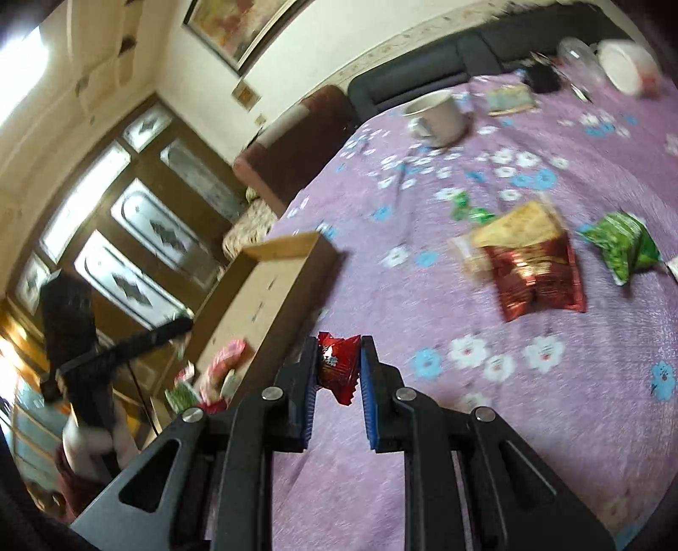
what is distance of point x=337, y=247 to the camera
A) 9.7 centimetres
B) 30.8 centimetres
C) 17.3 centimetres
B)
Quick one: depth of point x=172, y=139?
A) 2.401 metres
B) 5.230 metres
A)
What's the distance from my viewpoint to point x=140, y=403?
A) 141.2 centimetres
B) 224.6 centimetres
B)
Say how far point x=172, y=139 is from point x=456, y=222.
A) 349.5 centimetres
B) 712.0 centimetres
A)
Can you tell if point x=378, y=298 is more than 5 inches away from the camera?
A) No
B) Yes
B)
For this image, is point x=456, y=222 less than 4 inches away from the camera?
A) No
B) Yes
A)
